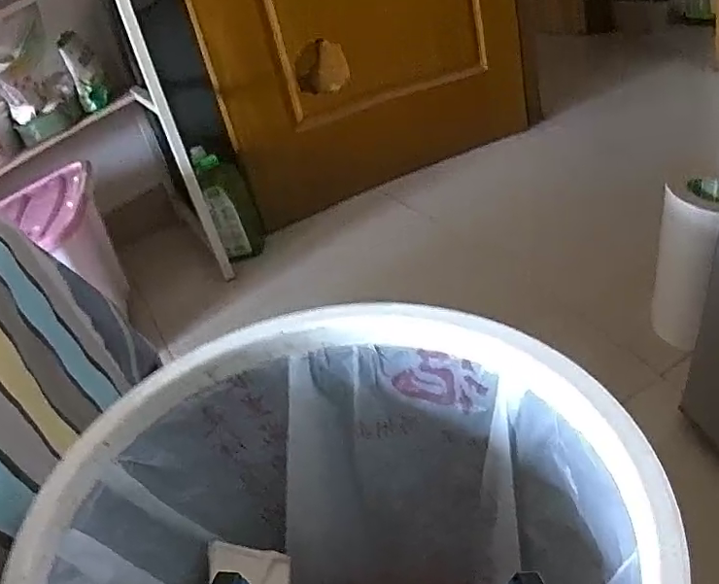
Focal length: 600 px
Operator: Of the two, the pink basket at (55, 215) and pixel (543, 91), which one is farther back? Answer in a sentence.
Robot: That would be pixel (543, 91).
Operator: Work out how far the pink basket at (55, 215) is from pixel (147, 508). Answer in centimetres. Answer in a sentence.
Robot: That's roughly 79.7 centimeters.
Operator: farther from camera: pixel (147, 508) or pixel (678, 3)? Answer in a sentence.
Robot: The more distant is pixel (678, 3).
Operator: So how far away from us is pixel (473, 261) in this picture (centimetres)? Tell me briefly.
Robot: Approximately 109.2 centimeters.
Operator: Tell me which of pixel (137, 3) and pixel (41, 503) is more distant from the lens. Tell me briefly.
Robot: Pixel (137, 3).
